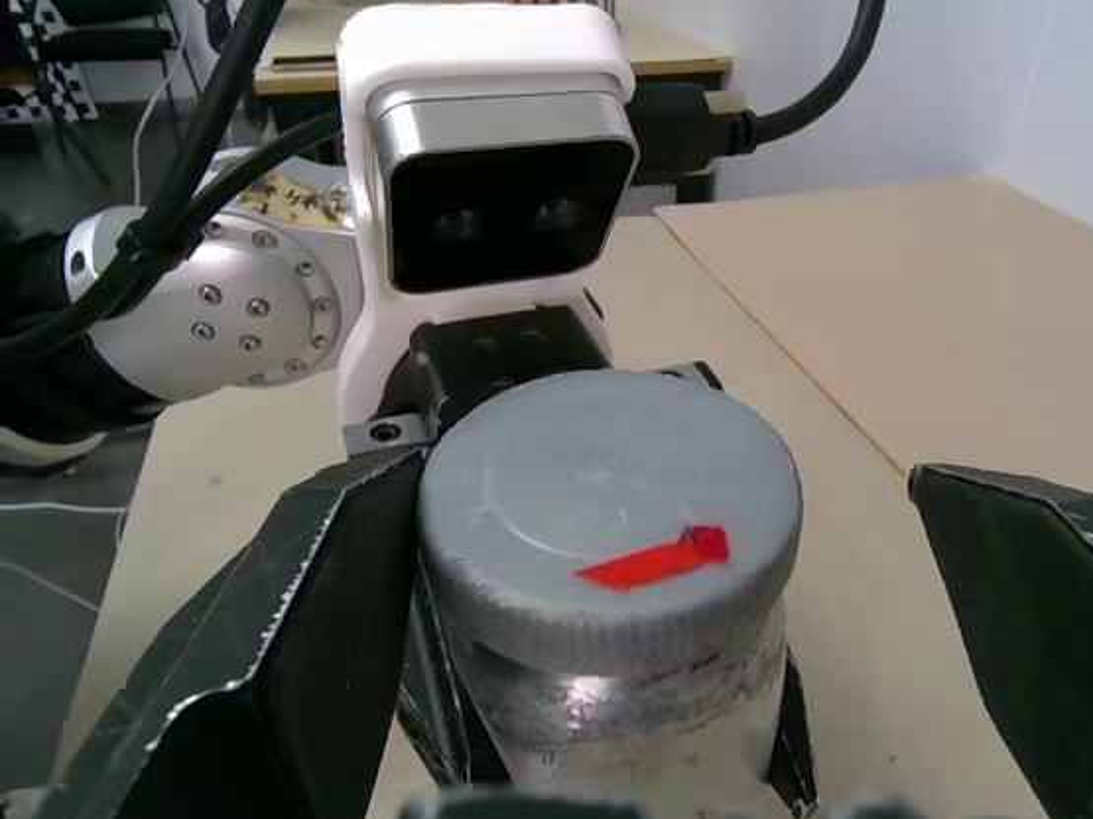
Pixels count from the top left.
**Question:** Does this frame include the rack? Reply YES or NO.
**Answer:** NO.

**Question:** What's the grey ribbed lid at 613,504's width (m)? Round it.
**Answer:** Around 0.04 m, I'd say.

